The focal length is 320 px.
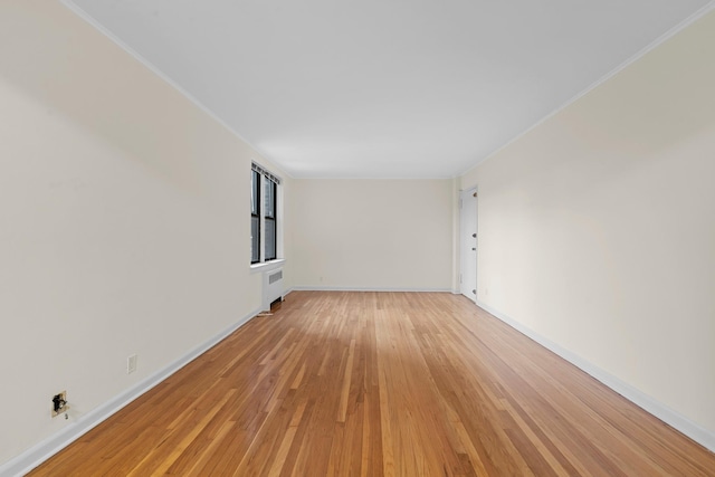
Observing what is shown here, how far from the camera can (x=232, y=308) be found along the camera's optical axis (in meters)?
3.97

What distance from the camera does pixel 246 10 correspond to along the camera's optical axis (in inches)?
73.1

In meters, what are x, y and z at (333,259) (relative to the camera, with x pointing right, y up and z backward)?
(-0.54, -0.48, -7.15)

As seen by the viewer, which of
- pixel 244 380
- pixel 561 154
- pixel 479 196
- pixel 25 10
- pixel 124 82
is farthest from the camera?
pixel 479 196

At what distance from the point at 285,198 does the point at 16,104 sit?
501 centimetres

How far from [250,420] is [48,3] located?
261 centimetres

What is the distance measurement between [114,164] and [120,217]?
0.35 m

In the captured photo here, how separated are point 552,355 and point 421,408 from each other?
185 centimetres

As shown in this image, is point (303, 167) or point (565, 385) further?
point (303, 167)

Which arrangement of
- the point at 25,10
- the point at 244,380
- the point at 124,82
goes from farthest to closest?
the point at 244,380, the point at 124,82, the point at 25,10

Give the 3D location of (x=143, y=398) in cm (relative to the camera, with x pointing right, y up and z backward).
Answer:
(-155, -116, -232)

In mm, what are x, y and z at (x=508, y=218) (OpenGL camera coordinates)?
(2113, 281, -4457)

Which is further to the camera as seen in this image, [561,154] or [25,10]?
[561,154]

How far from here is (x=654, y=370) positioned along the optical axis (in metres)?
2.19

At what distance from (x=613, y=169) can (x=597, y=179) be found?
187mm

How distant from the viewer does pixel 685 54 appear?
6.54 feet

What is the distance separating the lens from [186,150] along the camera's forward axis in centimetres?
294

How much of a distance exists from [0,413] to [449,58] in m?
3.26

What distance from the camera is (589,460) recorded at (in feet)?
5.58

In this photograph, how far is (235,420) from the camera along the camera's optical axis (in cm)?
205

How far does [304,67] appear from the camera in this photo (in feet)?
8.14

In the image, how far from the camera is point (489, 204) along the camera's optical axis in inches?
203

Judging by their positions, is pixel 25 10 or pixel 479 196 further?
pixel 479 196
